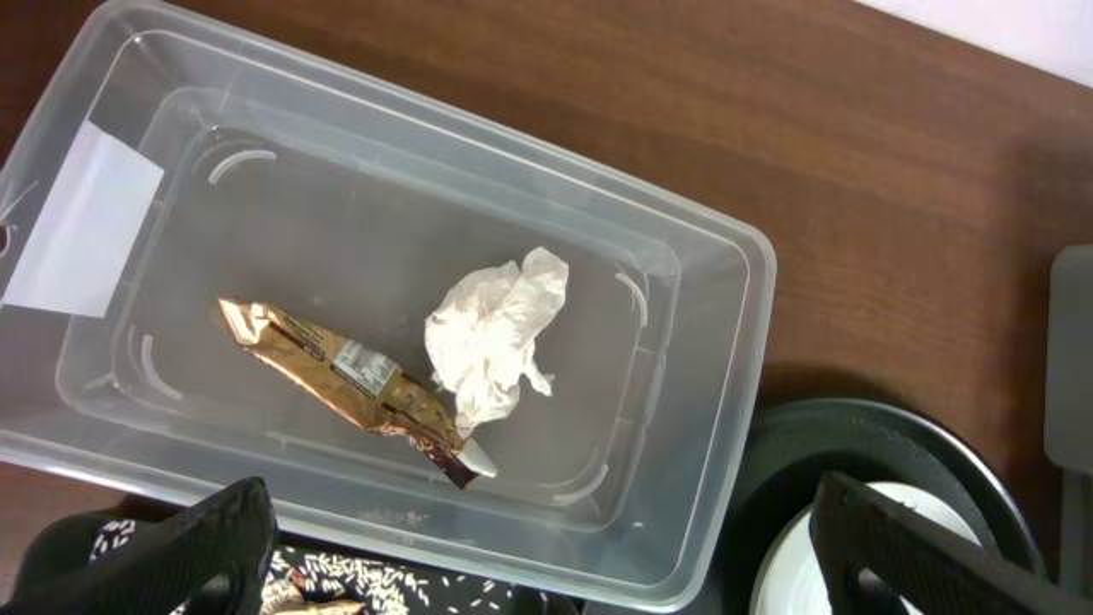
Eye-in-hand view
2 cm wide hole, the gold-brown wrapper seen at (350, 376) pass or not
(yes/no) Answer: No
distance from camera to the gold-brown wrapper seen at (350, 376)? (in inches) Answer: 11.8 in
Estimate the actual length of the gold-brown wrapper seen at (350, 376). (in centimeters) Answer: 14.0 cm
